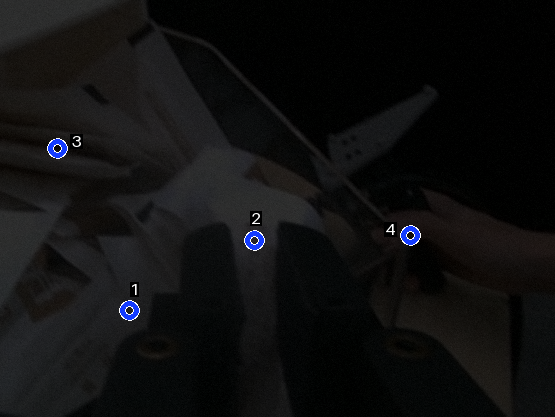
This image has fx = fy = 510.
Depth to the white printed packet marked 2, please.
Depth: 4.4 inches.

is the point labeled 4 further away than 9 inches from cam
Yep

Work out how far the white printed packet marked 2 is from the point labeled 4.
It's about 12.0 inches.

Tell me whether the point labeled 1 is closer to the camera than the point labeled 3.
Yep

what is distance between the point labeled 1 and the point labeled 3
roughly 2.1 inches

